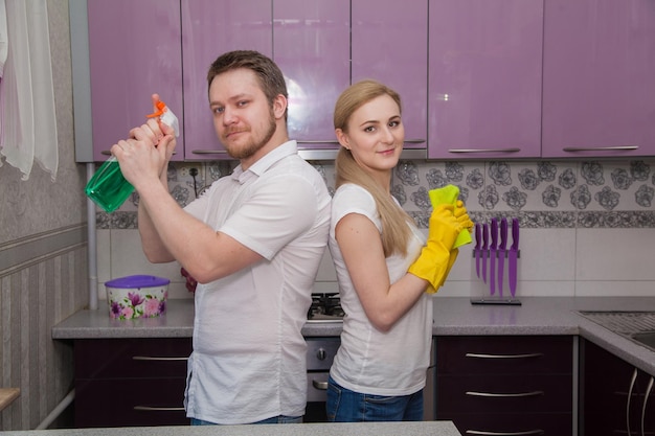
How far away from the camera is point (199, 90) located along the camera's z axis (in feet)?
7.88

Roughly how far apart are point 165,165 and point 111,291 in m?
1.11

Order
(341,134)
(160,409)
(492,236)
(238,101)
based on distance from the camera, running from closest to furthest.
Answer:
(238,101), (341,134), (160,409), (492,236)

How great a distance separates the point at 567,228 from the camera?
9.19 feet

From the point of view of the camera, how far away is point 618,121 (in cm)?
241

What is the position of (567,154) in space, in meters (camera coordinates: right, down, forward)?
(0.89, -0.24, 2.43)

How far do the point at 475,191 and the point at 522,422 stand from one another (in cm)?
99

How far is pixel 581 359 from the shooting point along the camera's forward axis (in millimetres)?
2195

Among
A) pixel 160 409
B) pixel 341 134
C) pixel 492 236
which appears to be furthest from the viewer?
pixel 492 236

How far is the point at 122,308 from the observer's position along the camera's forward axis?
7.66 feet

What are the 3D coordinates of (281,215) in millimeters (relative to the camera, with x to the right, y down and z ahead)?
(-91, -4, 1314)

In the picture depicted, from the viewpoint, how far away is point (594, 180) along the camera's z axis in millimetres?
2789

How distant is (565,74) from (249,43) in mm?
1158

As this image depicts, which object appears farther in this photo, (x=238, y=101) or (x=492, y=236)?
(x=492, y=236)

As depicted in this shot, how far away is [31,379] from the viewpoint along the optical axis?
201cm

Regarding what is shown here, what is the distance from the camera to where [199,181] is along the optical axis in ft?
9.05

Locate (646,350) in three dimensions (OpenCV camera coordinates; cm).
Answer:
(87, 36, 181)

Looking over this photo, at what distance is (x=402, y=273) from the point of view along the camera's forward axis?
5.22 feet

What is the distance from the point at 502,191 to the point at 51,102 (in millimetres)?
1837

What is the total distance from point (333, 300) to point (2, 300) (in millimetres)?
1126

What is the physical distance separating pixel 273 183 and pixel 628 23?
172cm

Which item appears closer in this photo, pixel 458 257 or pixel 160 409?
pixel 160 409

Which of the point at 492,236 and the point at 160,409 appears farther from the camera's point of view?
the point at 492,236
